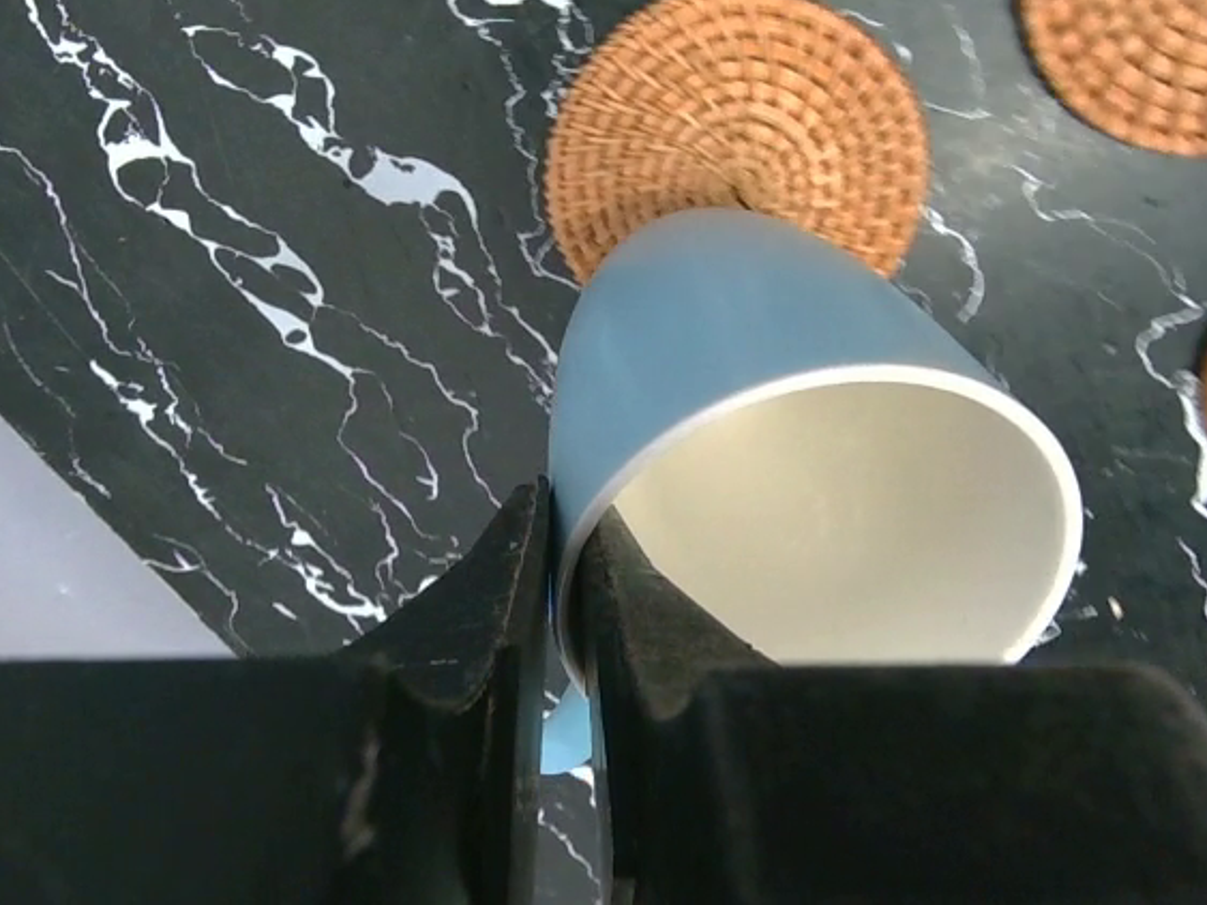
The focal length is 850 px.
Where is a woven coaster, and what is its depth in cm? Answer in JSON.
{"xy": [732, 101], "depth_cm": 20.9}
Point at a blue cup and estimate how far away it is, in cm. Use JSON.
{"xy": [764, 337], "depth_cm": 12.0}
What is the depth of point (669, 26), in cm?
20.4
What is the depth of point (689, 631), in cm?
8.3
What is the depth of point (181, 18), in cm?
21.7
